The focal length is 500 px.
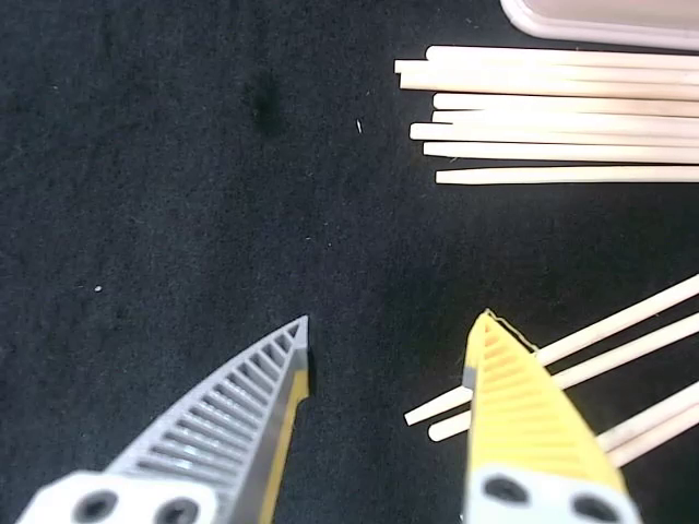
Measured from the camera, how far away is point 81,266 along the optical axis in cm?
18.8

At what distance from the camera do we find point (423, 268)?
7.19 inches

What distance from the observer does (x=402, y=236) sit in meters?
0.184

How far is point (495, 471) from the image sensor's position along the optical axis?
0.249 feet

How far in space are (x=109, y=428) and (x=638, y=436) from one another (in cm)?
18.8

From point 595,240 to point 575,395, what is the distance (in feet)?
0.184

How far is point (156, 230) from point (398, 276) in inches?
3.64

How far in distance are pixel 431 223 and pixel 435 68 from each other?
5.9cm

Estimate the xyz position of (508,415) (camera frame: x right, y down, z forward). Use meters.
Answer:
(0.032, 0.030, 0.094)

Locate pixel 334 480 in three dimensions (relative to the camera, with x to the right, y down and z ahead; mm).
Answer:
(-1, 80, 177)

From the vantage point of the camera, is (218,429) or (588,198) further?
(588,198)

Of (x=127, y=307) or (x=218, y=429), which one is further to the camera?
(x=127, y=307)

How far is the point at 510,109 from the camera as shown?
18.6 cm

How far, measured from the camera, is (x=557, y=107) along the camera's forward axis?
0.186m

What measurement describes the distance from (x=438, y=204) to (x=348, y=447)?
94mm

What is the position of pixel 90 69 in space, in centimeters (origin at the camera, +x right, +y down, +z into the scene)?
(-9.7, -7.3, 19.5)

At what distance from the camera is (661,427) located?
17.4 cm

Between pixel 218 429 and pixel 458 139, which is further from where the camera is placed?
pixel 458 139

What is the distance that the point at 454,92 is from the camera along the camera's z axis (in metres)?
0.188

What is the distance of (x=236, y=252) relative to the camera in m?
0.186

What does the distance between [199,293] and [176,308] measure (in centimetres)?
1.0
